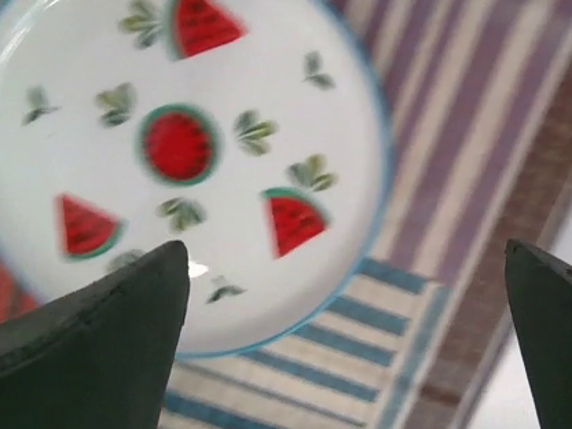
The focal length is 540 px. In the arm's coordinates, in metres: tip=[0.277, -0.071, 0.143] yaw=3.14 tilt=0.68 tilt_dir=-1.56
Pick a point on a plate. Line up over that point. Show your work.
Plate: pixel (164, 90)
Going straight down, the gripper lands at: (351, 179)
Error right in the image ≈ -0.091 m
Error up in the image ≈ 0.044 m
Image right, in the arm's axes = (cos(yaw), sin(yaw)) = (cos(3.14), sin(3.14)) = (-1.000, 0.002)
Image up, in the arm's axes = (-sin(yaw), cos(yaw)) = (-0.002, -1.000)
Move = error right × image right + error up × image up = -0.091 × (-1.000, 0.002) + 0.044 × (-0.002, -1.000) = (0.091, -0.044) m
Goal = tip + move = (0.277, -0.071) + (0.091, -0.044) = (0.368, -0.115) m
Distance to move = √(0.091² + (-0.044)²) = 0.101 m
Lined up before the move (within 0.02 m)? 0.101 ≥ 0.02, so no
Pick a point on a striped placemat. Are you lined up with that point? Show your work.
Striped placemat: pixel (506, 66)
Going straight down, the gripper lands at: (351, 179)
Error right in the image ≈ 0.076 m
Error up in the image ≈ 0.054 m
Image right, in the arm's axes = (cos(yaw), sin(yaw)) = (cos(3.14), sin(3.14)) = (-1.000, 0.002)
Image up, in the arm's axes = (-sin(yaw), cos(yaw)) = (-0.002, -1.000)
Move = error right × image right + error up × image up = 0.076 × (-1.000, 0.002) + 0.054 × (-0.002, -1.000) = (-0.076, -0.054) m
Goal = tip + move = (0.277, -0.071) + (-0.076, -0.054) = (0.201, -0.125) m
Distance to move = √((-0.076)² + (-0.054)²) = 0.093 m
Lined up (within 0.02 m)? 0.093 ≥ 0.02, so no
